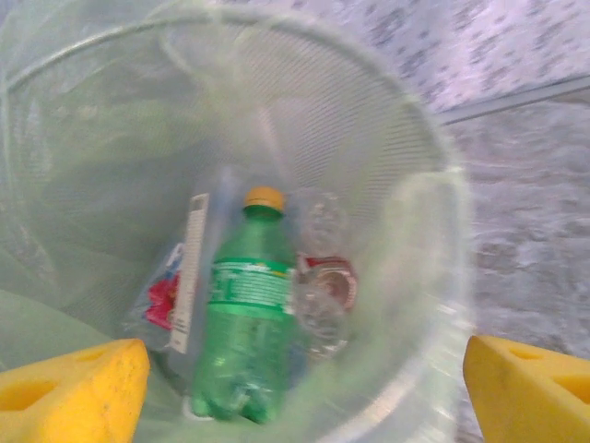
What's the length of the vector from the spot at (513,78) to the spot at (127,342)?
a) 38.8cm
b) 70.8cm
b
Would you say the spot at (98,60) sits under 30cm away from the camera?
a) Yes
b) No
a
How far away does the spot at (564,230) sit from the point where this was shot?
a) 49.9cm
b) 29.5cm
a
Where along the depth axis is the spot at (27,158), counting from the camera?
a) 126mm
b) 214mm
b
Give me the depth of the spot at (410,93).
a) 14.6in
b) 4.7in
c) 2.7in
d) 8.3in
d
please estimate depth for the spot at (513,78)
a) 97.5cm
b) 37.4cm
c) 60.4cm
c
